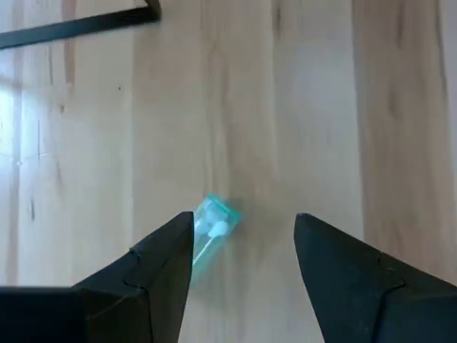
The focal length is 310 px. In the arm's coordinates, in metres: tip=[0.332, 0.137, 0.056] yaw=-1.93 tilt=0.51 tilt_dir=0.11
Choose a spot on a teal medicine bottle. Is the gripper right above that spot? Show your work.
Teal medicine bottle: at (215, 221)
Spot straight below the gripper: (270, 219)
Error right in the image ~ -0.029 m
Error up in the image ~ -0.001 m
Image right, in the arm's axes = (cos(yaw), sin(yaw)) = (cos(-1.93), sin(-1.93)) = (-0.352, -0.936)
Image up, in the arm's axes = (-sin(yaw), cos(yaw)) = (0.936, -0.352)
Move = error right * image right + error up * image up = -0.029 * (-0.352, -0.936) + (-0.001) * (0.936, -0.352) = (0.009, 0.027) m
Goal = tip + move = (0.332, 0.137) + (0.009, 0.027) = (0.341, 0.164) m
Distance to move = sqrt(0.009**2 + 0.027**2) = 0.028 m
Lined up (within 0.02 m)? 0.028 >= 0.02, so no
